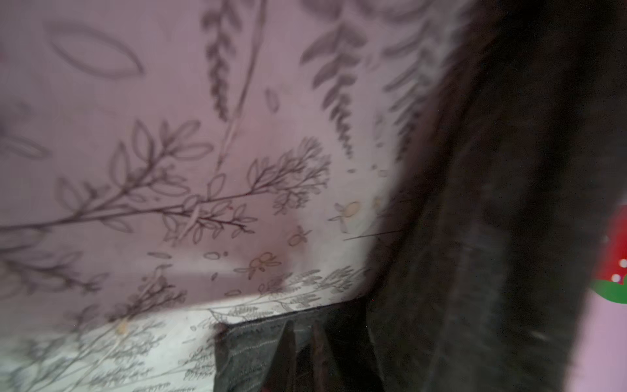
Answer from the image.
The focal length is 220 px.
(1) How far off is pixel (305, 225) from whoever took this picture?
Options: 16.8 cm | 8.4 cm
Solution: 8.4 cm
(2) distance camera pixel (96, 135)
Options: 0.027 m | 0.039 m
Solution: 0.039 m
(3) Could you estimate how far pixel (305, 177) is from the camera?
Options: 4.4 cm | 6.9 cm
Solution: 6.9 cm
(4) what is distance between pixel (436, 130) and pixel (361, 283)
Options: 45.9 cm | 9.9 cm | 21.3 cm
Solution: 9.9 cm
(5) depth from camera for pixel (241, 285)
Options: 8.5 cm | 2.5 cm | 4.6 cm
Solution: 8.5 cm
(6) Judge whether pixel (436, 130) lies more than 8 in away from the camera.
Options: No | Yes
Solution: No
